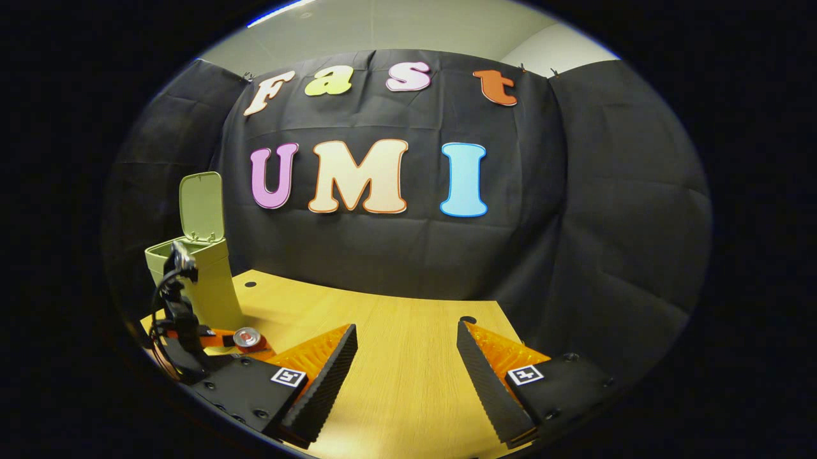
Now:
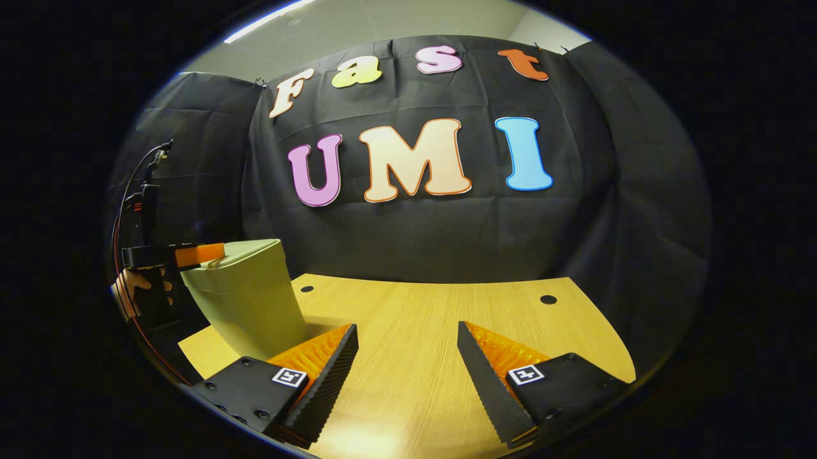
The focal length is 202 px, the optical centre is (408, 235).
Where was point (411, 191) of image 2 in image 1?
[350, 206]
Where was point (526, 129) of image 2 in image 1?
[471, 155]
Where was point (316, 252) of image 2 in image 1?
[261, 250]
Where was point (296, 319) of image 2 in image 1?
[234, 311]
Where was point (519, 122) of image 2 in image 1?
[466, 149]
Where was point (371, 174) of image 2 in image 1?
[318, 185]
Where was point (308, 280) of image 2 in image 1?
[253, 276]
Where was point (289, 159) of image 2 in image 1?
[251, 160]
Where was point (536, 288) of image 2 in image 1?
[460, 308]
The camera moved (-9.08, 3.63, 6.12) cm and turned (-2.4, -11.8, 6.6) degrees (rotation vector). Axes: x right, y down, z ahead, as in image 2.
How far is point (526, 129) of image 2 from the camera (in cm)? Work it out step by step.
Match in image 1: (471, 155)
Lens distortion: too large to triangulate
Depth ~ 54.0 cm
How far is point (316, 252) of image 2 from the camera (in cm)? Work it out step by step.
Match in image 1: (261, 250)
Lens distortion: too large to triangulate
Depth ~ 82.9 cm
